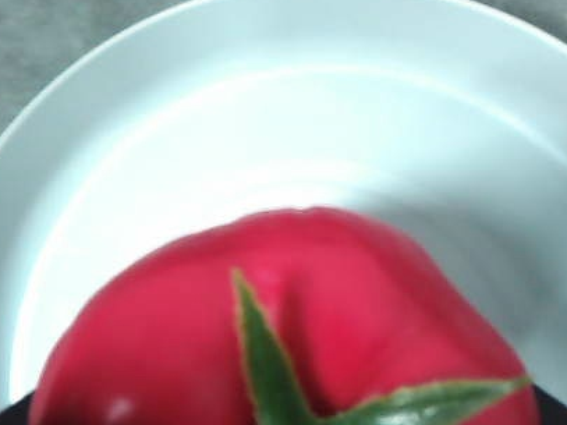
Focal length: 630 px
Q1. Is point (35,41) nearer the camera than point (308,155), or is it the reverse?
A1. point (308,155)

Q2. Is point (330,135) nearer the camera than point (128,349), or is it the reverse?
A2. point (128,349)

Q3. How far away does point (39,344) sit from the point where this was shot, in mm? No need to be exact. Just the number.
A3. 160

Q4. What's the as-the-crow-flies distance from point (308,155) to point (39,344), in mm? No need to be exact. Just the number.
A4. 84

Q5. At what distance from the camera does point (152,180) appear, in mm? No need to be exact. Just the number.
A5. 157

